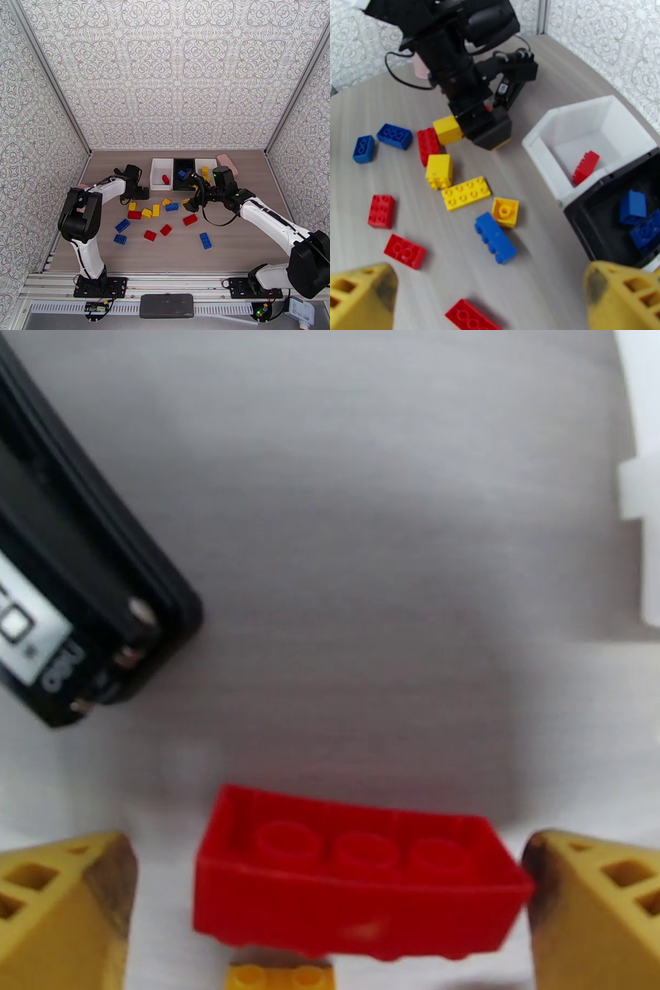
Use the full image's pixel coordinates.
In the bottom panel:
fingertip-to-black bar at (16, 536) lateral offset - left 4.5 cm
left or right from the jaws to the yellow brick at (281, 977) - left
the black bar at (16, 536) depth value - 5.1 cm
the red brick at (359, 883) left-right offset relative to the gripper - right 0.4 cm
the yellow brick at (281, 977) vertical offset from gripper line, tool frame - down 4.5 cm
